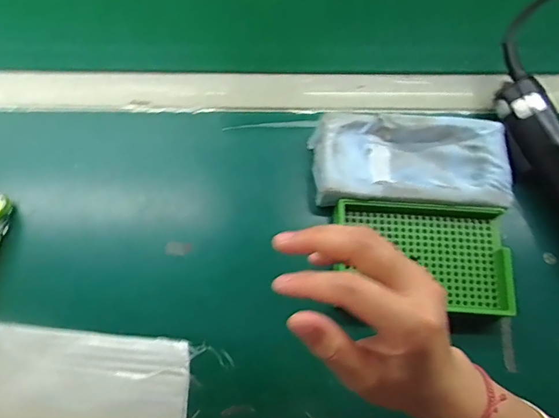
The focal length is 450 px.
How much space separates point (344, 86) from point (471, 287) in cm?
22.0

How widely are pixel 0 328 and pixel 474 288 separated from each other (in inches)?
15.61

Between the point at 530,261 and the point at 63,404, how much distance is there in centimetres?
41.2

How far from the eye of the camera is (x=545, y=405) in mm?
375

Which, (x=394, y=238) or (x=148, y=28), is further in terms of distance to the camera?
(x=148, y=28)

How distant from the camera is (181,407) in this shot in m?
0.345

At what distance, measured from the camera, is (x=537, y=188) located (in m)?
0.424

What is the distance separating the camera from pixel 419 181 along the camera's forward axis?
415mm

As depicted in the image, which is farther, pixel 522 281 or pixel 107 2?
pixel 107 2

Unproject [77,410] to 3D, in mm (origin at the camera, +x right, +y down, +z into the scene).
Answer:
(-163, 163, 330)

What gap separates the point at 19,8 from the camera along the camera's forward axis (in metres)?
0.808

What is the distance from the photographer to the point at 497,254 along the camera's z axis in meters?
0.397

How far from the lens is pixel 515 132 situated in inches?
17.15

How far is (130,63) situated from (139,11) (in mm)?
103

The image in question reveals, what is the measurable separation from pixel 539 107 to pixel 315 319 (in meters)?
0.318

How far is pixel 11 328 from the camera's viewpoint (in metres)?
0.341

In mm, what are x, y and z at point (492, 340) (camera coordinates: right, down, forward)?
(173, 110, 392)

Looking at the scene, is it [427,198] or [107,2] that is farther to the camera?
[107,2]

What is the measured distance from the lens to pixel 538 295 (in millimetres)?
408

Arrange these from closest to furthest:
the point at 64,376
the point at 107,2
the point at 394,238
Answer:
1. the point at 64,376
2. the point at 394,238
3. the point at 107,2

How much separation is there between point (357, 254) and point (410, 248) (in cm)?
17.5

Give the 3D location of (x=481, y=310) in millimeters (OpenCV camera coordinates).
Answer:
(160, 83, 383)

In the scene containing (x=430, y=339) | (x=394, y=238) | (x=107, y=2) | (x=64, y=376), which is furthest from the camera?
(x=107, y=2)
